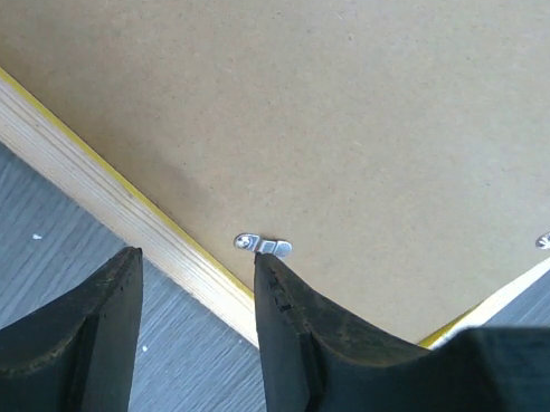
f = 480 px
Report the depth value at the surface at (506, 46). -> About 20.3 centimeters.
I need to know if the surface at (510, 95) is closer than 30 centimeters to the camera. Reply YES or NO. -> YES.
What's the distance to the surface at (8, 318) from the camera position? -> About 17.7 centimeters.
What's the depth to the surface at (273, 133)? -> About 18.2 centimeters.
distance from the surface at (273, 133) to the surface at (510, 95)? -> About 10.3 centimeters.
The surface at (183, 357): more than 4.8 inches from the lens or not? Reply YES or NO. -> YES.
